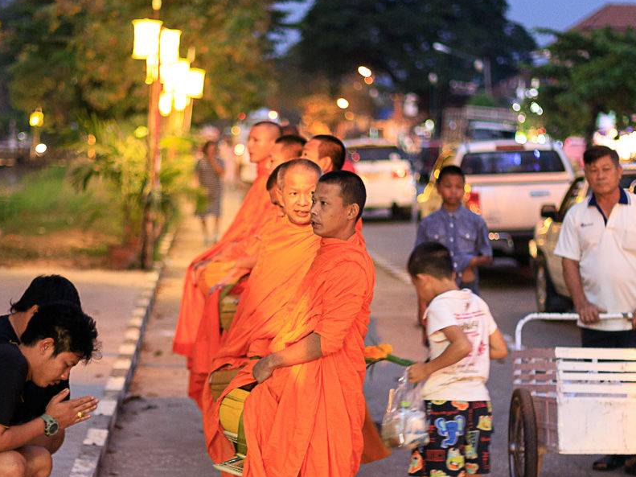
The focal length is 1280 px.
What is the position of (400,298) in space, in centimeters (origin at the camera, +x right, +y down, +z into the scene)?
(96, 70, 1502)

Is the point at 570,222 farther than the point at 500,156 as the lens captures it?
No

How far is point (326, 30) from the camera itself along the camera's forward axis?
3117 inches

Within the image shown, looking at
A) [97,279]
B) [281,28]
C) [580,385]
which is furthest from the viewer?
[281,28]

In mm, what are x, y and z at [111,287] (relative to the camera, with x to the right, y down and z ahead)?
(-2307, 547, 14158)

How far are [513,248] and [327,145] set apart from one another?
424 inches

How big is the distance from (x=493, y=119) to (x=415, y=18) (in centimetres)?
1158

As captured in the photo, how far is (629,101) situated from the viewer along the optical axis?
50033 millimetres

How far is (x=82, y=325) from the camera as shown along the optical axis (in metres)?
4.50

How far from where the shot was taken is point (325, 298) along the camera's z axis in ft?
15.1

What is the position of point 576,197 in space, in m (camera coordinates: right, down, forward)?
(2.55, -0.40, 12.71)

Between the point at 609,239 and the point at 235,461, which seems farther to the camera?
the point at 609,239

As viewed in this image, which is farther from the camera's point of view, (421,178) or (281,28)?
(281,28)

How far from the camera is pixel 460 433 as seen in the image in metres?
4.97

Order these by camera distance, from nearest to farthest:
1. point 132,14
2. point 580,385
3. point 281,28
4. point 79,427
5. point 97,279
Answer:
point 580,385
point 79,427
point 97,279
point 132,14
point 281,28

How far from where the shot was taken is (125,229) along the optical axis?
17.4m

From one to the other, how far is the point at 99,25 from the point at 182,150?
11057 mm

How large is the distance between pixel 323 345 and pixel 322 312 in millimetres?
124

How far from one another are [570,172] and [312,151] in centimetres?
1189

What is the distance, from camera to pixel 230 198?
40.7 m

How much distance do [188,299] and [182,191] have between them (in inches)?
454

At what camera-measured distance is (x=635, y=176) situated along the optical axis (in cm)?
1189

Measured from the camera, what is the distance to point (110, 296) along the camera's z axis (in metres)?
13.3
